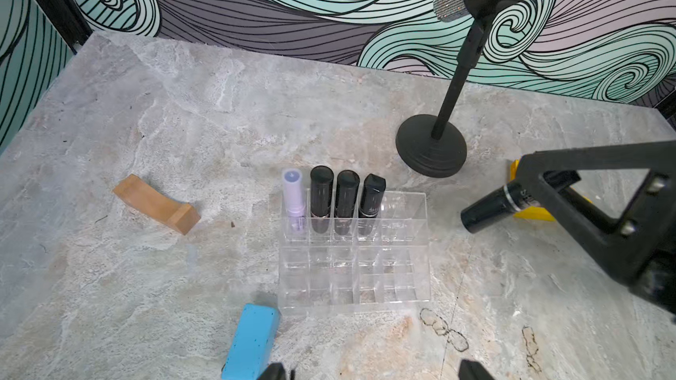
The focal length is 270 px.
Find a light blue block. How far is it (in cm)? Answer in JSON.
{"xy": [246, 365], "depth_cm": 21.8}
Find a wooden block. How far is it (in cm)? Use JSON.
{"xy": [177, 215], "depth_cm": 27.4}
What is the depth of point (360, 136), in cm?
40.5
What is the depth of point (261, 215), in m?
0.315
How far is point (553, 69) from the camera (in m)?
0.564
